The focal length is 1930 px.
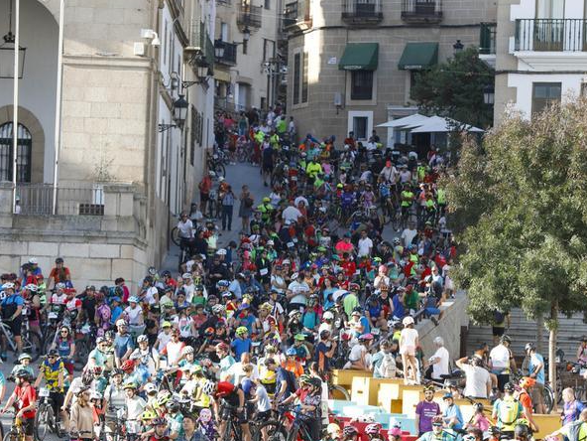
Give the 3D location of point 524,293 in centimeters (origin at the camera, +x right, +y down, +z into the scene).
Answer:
(466, 147, 3897)

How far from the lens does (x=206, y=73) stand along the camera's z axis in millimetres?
58646

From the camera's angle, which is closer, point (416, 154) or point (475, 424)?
point (475, 424)

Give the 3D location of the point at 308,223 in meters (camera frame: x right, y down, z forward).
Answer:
(0.40, 0.09, 50.28)

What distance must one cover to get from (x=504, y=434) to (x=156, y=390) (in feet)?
17.4

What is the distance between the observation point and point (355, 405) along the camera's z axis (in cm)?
3140

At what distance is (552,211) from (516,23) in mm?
11616

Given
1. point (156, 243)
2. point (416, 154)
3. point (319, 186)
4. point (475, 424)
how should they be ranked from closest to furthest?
point (475, 424) < point (156, 243) < point (319, 186) < point (416, 154)

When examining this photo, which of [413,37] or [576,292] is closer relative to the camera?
[576,292]

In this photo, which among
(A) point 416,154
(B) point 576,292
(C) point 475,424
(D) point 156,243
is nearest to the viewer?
(C) point 475,424

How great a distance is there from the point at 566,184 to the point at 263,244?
972 cm

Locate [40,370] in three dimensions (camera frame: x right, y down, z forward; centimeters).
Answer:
(-411, 243, 3132)

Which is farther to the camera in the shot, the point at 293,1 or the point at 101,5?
the point at 293,1

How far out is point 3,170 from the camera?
4532cm

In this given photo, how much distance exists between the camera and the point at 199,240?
46.0 metres

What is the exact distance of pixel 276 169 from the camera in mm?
59193

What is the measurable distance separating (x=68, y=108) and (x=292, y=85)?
34267mm

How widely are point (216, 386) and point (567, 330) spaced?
614 inches

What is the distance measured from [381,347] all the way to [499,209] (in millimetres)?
6019

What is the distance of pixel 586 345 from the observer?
38650 millimetres

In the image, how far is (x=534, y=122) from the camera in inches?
1564

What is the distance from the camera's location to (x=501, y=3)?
49.8m

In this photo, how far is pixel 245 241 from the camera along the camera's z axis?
1816 inches
